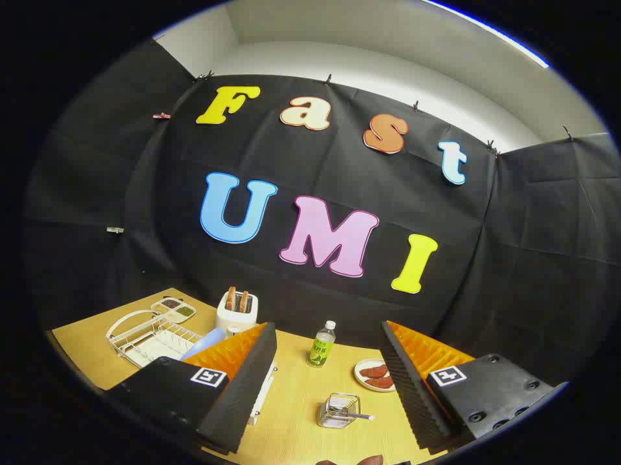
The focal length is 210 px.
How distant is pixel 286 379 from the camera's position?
18.12 inches

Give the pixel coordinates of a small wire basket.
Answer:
[338,411]

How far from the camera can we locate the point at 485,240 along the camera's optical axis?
0.82 meters

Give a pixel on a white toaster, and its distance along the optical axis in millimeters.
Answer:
(237,311), 586 millimeters

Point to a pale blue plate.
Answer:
[205,342]

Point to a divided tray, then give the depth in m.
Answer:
(174, 309), 0.648 m

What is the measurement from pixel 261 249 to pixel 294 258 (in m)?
0.14

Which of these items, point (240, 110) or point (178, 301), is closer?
point (178, 301)

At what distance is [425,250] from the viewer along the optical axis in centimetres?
83.7

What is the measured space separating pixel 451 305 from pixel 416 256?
1.313 ft

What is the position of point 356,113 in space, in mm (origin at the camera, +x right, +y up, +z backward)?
(199, 649, -839)

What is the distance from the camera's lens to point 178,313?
63.0cm

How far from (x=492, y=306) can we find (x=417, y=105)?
4.170 ft

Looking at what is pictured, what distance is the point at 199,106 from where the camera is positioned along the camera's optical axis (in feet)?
2.81

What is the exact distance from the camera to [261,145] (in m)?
0.85

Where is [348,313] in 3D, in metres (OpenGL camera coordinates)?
(0.155, -0.396, -0.831)

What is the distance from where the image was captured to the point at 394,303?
83.1 cm

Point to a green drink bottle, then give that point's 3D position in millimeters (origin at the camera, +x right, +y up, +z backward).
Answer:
(321,344), at (24, -368, -529)

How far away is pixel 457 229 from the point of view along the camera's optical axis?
0.83m

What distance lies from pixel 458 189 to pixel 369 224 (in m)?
0.52

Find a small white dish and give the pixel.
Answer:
[362, 379]
